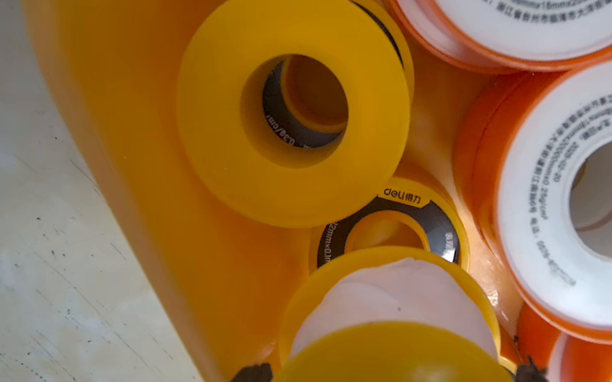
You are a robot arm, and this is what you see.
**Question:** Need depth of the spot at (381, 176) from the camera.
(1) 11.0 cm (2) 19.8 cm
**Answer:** 1

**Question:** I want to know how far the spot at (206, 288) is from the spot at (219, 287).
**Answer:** 0.5 cm

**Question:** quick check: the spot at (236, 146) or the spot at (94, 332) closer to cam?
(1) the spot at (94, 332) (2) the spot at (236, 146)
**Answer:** 2

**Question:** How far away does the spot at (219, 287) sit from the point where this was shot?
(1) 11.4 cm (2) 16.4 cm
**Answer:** 1

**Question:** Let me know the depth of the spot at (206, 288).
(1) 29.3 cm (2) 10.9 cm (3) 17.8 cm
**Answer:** 2

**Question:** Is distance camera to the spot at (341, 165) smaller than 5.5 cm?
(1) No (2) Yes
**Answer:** 1

